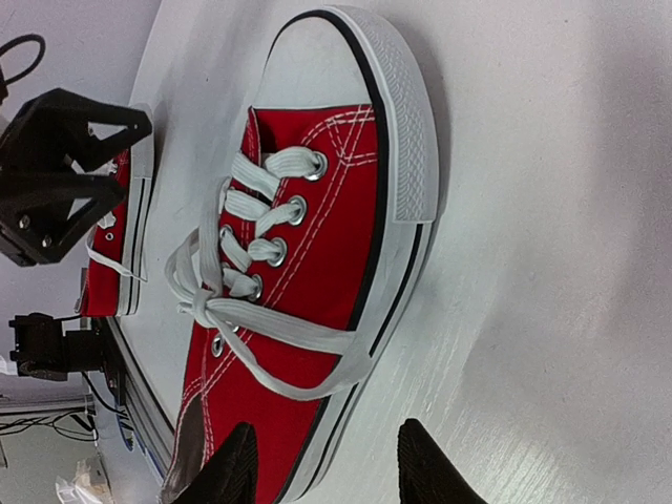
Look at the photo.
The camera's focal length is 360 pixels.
Prompt: Would a 0.02 m advance of the TCP along its approach vector fall short of the shoe @ (305, 263)?
(A) No
(B) Yes
Response: (B)

Prompt: left/right + up/down from the gripper axis to the shoe @ (305, 263)
(A) left: 0.010 m, then up: 0.032 m
(B) left: 0.010 m, then down: 0.032 m
Response: (A)

